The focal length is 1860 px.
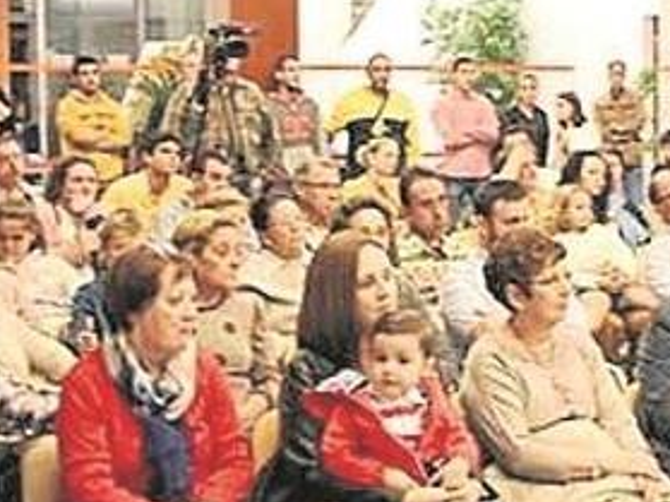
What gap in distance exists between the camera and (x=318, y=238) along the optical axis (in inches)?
239

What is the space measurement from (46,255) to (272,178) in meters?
1.79

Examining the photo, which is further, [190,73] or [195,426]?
[190,73]

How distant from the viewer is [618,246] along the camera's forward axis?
6.71 meters

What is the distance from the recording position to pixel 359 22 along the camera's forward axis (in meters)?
16.5

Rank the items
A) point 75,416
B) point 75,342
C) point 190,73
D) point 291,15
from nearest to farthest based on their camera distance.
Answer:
point 75,416, point 75,342, point 190,73, point 291,15

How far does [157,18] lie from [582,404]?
8855mm

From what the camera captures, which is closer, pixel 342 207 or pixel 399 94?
pixel 342 207

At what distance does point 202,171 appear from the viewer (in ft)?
27.8

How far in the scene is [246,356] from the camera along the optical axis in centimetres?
498

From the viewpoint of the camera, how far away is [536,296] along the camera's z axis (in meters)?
4.12

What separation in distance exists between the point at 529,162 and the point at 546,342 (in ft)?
21.0

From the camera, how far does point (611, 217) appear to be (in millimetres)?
8523

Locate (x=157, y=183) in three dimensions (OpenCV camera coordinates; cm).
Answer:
(-76, -29, 813)

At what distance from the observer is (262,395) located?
15.9 ft

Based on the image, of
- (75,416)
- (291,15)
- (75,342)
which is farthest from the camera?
(291,15)

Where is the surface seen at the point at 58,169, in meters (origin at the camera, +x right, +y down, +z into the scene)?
(-1.11, -0.33, 7.66)

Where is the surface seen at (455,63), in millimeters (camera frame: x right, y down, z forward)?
(760, -1181, 11757)

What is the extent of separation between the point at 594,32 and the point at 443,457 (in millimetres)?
11871

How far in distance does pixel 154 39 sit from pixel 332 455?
9232 millimetres

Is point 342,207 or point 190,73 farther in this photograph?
point 190,73

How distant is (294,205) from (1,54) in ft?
23.0

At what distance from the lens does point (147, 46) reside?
12.6 m
